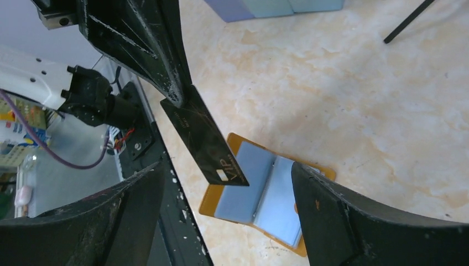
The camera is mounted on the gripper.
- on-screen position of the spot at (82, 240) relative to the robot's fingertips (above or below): below
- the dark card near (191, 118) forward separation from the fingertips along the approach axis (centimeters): 4
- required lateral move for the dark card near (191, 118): left
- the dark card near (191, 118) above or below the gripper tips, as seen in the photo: above
